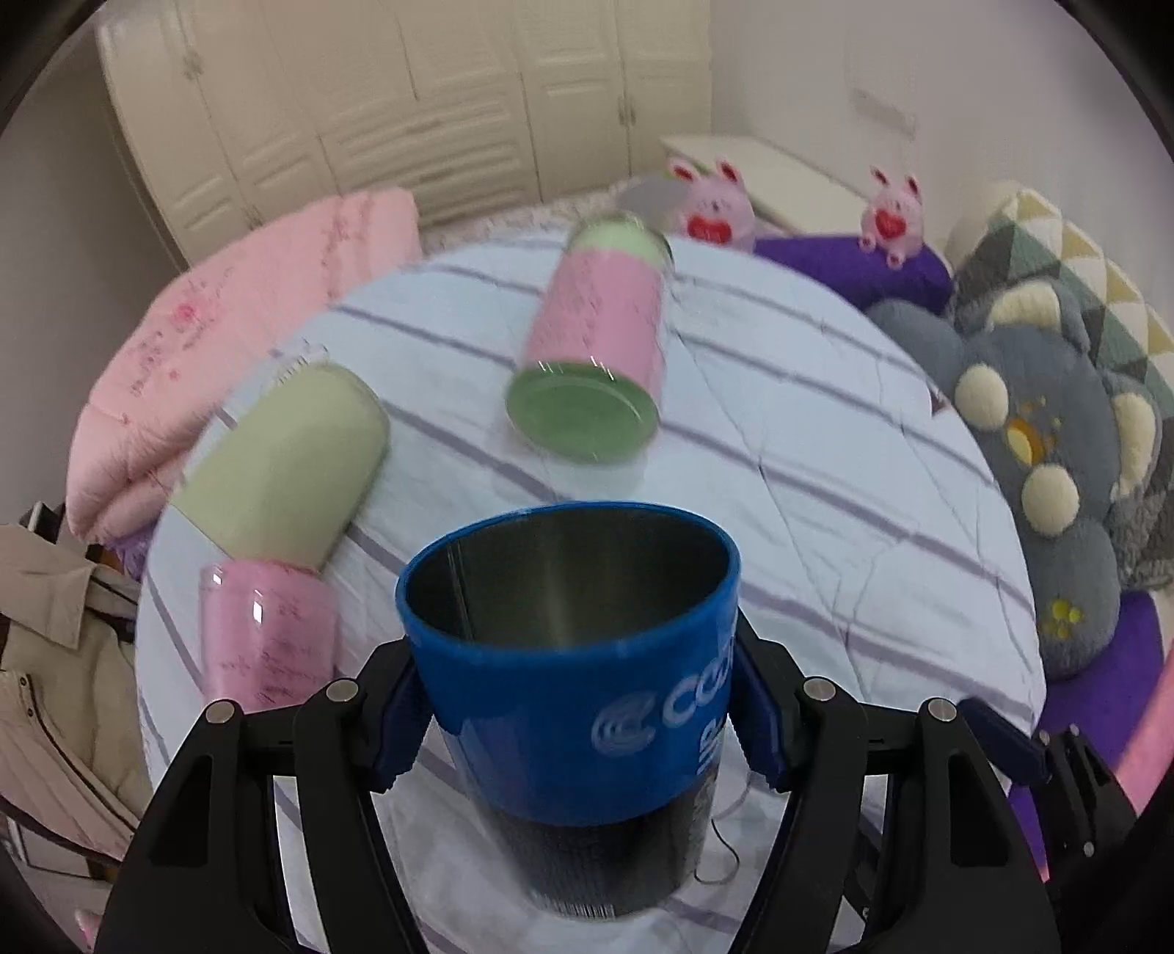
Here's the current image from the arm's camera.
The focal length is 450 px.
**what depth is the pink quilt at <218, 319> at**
699 millimetres

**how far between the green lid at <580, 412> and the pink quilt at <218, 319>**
984 millimetres

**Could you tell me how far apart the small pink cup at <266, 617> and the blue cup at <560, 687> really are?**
131 millimetres

